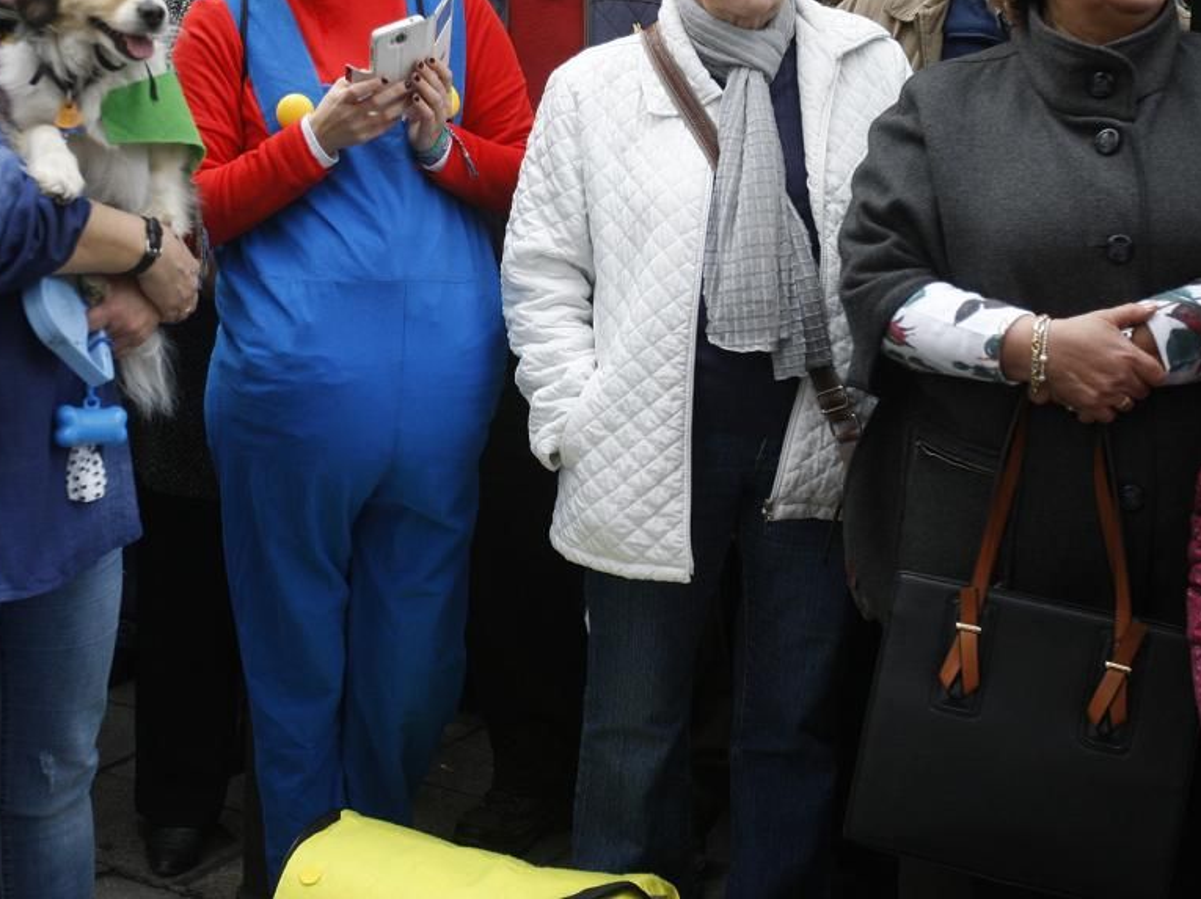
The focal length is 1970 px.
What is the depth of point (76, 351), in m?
2.910
